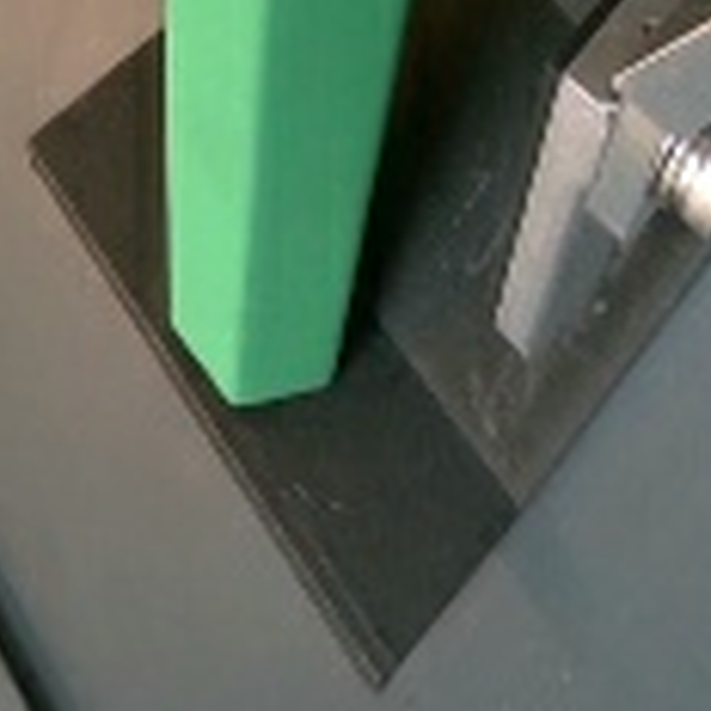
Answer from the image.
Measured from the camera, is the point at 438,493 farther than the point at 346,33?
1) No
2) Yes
2) Yes
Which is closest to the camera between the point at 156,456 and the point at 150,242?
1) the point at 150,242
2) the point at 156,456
1) the point at 150,242
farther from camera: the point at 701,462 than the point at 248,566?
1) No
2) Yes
1) No
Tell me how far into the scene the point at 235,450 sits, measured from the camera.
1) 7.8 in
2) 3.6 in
1) 7.8 in
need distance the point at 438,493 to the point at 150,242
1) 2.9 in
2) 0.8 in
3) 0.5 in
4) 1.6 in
1) 2.9 in
